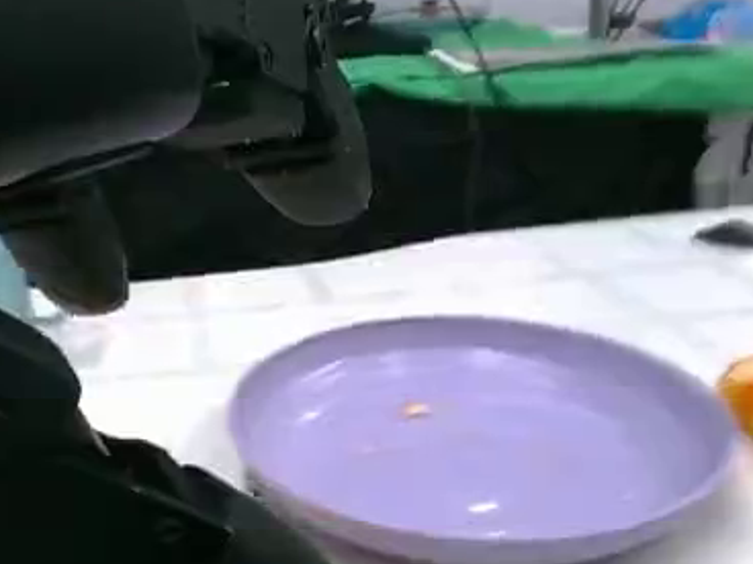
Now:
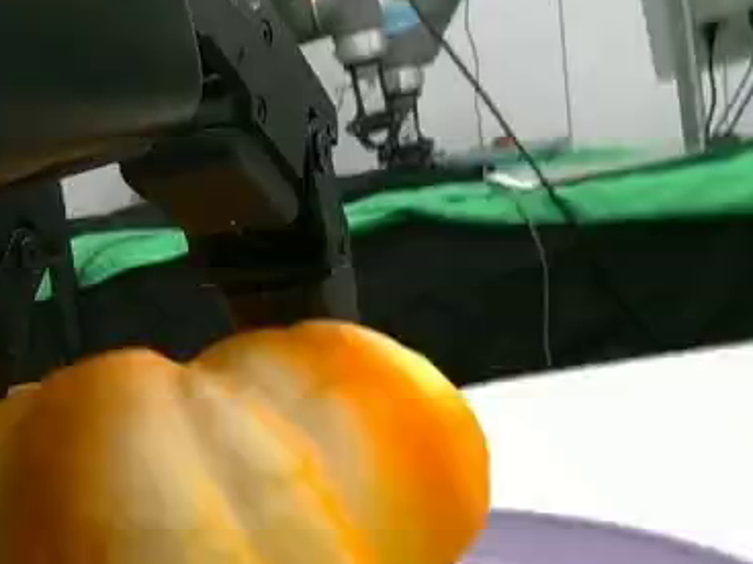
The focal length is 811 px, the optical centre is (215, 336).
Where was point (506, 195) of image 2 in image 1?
[450, 76]
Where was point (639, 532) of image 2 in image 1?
[563, 335]
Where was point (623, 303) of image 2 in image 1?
[531, 176]
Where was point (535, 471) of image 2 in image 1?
[485, 302]
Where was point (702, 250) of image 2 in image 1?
[597, 137]
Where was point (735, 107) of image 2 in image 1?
out of view
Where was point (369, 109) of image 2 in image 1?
out of view
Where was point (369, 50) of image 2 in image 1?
out of view
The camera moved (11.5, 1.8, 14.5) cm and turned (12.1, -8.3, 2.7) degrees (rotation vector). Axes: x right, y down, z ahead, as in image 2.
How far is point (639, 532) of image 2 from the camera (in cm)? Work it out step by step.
In image 1: (563, 335)
Lens distortion: small
Without the rotation = (563, 335) rotated by (-12.1, 8.3, -2.7) degrees = (726, 495)
Parallax in x = 726 - 639 = 87 px
Pixels from centre = 726 - 215 = 511 px
Depth = (focal length × move right - pixels from centre × move ahead) / parallax = (811 × 11.5 - 511 × 14.5) / 87 = (9326.5 - 7409.5) / 87 = 1917 / 87 = 22.0 cm
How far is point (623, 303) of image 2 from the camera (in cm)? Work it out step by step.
In image 1: (531, 176)
Lens distortion: small
Without the rotation = (531, 176) rotated by (-12.1, 8.3, -2.7) degrees = (662, 326)
Parallax in x = 662 - 623 = 39 px
Pixels from centre = 662 - 215 = 447 px
Depth = (focal length × move right - pixels from centre × move ahead) / parallax = (811 × 11.5 - 447 × 14.5) / 39 = (9326.5 - 6481.5) / 39 = 2845 / 39 = 72.9 cm
